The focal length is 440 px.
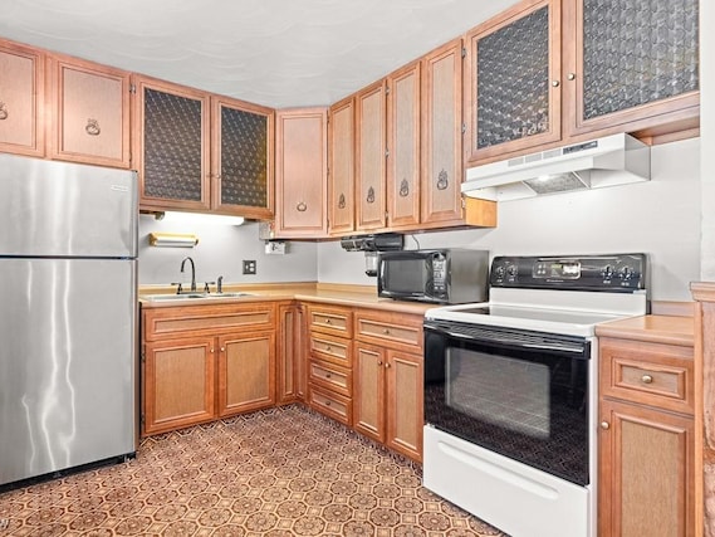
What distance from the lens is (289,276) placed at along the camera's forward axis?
13.0 ft

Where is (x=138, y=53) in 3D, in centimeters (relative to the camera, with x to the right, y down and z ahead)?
(-129, -126, 254)

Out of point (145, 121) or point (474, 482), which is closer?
point (474, 482)

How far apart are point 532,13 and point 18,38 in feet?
8.86

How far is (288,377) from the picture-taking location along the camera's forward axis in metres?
3.38

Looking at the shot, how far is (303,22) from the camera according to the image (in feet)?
7.35

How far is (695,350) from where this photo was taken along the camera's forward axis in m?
1.30

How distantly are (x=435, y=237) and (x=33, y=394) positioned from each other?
8.21 ft

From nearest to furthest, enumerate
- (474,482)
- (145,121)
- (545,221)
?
(474,482)
(545,221)
(145,121)

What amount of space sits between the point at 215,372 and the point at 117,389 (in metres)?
0.68

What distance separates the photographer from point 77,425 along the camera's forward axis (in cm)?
230

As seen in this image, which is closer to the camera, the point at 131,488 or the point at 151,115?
the point at 131,488

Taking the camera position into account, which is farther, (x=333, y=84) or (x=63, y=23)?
(x=333, y=84)

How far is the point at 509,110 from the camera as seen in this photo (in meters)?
2.23

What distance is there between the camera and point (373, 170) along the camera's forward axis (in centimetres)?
304

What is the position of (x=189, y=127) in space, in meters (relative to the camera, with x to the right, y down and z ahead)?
(-1.18, -0.98, 3.05)

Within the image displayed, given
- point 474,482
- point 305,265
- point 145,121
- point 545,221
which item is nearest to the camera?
point 474,482

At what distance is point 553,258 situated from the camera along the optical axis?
2.24 m

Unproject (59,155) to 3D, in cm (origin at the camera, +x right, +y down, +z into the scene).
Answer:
(-176, -67, 254)

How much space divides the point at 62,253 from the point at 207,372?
1.19 metres

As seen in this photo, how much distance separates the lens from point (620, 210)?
2123mm

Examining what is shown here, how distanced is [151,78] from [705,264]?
10.2ft

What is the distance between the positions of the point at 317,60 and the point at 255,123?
91cm
